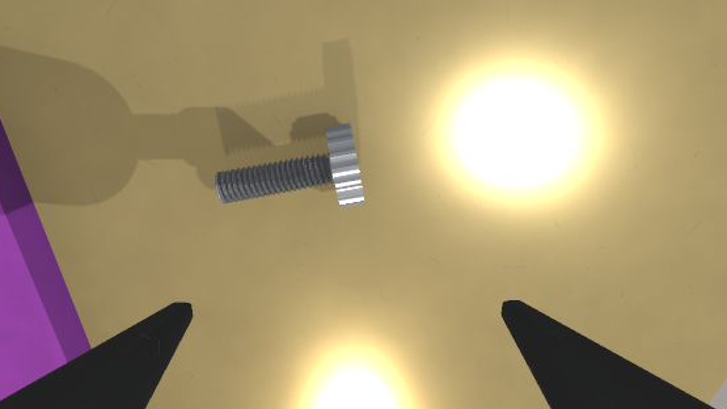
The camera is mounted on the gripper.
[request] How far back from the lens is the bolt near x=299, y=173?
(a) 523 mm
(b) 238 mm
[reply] (b)
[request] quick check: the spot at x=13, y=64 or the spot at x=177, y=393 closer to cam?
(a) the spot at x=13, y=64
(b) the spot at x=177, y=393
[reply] (a)
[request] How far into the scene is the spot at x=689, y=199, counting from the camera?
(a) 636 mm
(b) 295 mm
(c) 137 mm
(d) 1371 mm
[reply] (b)
